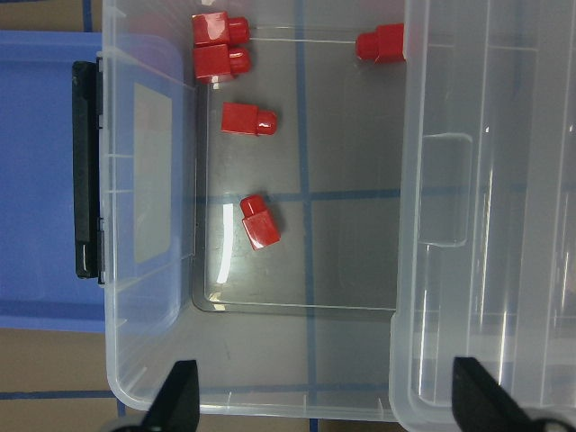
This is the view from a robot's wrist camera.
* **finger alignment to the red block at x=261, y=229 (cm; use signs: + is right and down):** -4.6, -1.2
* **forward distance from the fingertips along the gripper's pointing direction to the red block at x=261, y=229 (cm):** 29.6
